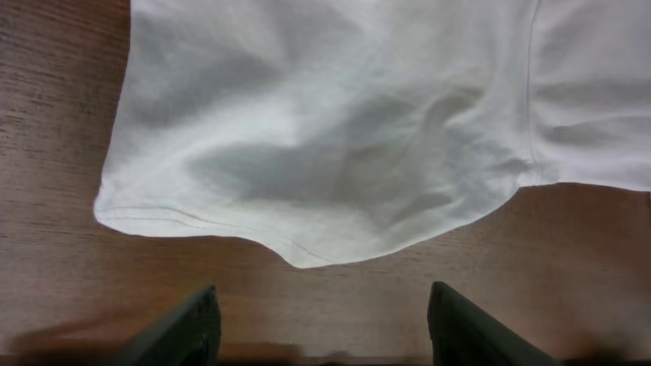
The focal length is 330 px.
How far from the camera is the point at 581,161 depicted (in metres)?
0.175

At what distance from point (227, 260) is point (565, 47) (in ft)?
0.605

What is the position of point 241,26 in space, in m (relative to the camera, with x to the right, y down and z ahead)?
(-0.029, -0.053, 0.111)

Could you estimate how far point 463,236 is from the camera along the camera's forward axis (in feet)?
0.645

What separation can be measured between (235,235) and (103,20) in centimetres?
9.4

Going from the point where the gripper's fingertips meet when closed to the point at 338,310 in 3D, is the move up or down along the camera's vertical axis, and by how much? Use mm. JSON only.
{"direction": "down", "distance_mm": 51}

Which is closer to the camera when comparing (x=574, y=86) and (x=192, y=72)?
(x=192, y=72)

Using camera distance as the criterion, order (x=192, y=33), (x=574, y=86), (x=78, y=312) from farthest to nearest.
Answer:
(x=78, y=312) → (x=574, y=86) → (x=192, y=33)

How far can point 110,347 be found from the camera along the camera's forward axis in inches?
7.95

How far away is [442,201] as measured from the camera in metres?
0.156

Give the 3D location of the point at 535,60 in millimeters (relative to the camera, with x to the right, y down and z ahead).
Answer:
(87, -52, 137)

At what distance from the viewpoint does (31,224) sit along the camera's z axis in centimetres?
14.1

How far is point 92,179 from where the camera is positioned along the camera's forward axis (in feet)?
0.441

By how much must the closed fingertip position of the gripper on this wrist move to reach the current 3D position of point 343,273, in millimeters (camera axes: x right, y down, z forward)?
(11, 20, 103)

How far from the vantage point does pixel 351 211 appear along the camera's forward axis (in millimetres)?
156

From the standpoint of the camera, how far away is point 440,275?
21.6cm

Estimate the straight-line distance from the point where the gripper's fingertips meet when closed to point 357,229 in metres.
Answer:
0.067

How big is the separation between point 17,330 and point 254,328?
5.03 inches

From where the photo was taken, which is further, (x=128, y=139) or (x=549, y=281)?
(x=549, y=281)

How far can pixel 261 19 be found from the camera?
0.110 meters

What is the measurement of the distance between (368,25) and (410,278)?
0.155 metres

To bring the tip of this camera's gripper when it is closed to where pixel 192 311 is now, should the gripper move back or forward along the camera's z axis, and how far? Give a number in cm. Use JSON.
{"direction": "back", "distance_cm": 1.9}

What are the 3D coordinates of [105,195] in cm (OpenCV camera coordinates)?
(-8.5, 0.4, 12.5)

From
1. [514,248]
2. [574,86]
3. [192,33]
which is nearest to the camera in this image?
[192,33]

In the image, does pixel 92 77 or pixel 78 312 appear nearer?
pixel 92 77

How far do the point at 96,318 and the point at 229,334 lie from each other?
0.077 meters

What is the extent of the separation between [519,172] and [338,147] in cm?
9.5
